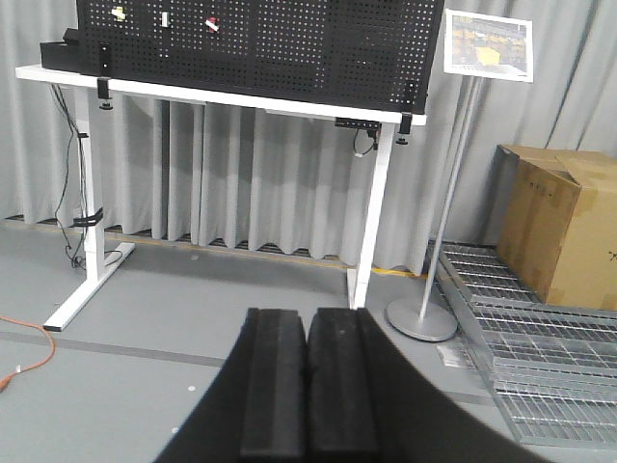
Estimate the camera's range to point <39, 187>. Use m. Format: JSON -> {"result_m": 2.315}
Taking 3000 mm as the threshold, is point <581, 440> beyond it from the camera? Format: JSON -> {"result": false}
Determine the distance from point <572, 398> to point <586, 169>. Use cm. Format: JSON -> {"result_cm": 85.3}
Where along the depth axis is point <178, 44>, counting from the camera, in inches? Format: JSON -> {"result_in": 53.5}
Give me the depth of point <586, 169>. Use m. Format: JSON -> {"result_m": 1.851}
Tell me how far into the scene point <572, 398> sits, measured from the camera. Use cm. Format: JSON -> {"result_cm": 155.8}
